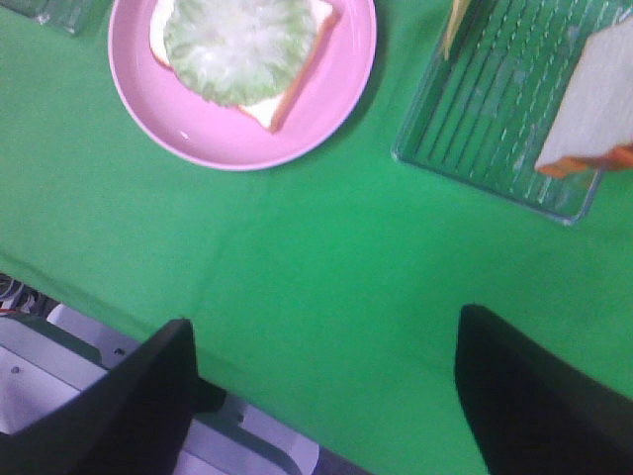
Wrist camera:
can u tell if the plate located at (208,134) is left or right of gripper Left, no doubt.
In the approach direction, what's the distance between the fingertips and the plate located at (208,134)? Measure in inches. Roughly 11.7 in.
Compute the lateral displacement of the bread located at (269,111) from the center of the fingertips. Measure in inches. About 1.2 in to the left.
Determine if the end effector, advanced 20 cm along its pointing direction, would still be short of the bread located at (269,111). yep
